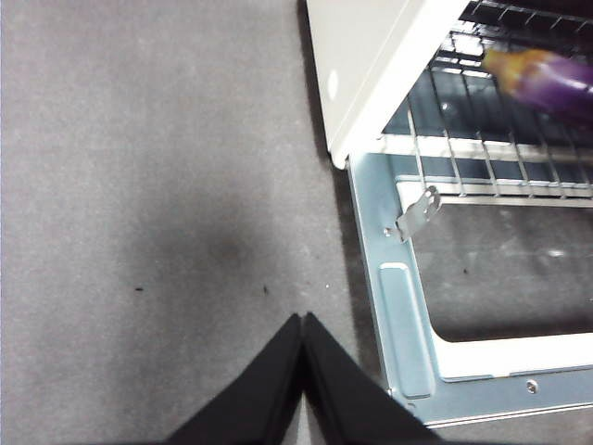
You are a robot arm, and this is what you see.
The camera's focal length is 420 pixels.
The sideways and vertical offset from the gripper's axis to the eggplant at (547, 81) is 6.8 inches right and 2.4 inches up.
Measured along the approach axis, the fingertips are short of the eggplant at (547, 81) by 8.3 inches.
